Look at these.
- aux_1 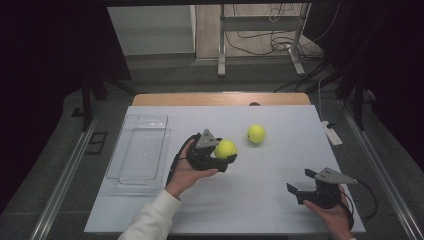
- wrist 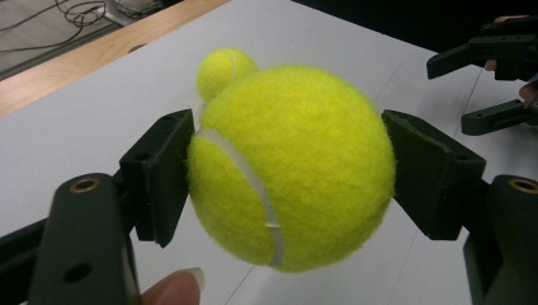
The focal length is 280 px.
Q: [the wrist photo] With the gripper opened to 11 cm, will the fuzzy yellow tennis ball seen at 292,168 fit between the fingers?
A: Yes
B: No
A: A
